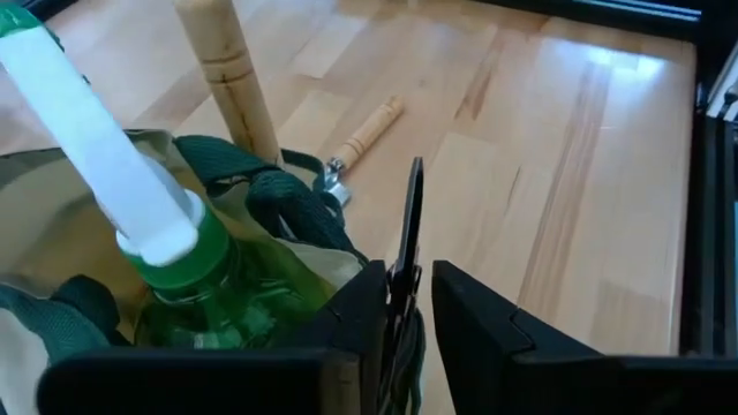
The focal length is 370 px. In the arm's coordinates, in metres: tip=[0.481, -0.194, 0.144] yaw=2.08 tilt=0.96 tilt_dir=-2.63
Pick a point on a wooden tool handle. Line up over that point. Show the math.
Wooden tool handle: at (209, 17)
Where the gripper would land: (390, 376)
Offset right in the picture ~ -0.060 m
Offset up in the picture ~ 0.068 m
Picture right, in the arm's axes = (cos(yaw), sin(yaw)) = (cos(2.08), sin(2.08)) = (-0.487, 0.873)
Picture up, in the arm's axes = (-sin(yaw), cos(yaw)) = (-0.873, -0.487)
Move = offset right * picture right + offset up * picture up = -0.060 * (-0.487, 0.873) + 0.068 * (-0.873, -0.487) = (-0.030, -0.085) m
Goal = tip + move = (0.481, -0.194) + (-0.030, -0.085) = (0.451, -0.279) m
Length of the move = sqrt((-0.030)**2 + (-0.085)**2) = 0.090 m
Lined up before moving (within 0.02 m)? 0.090 >= 0.02, so no
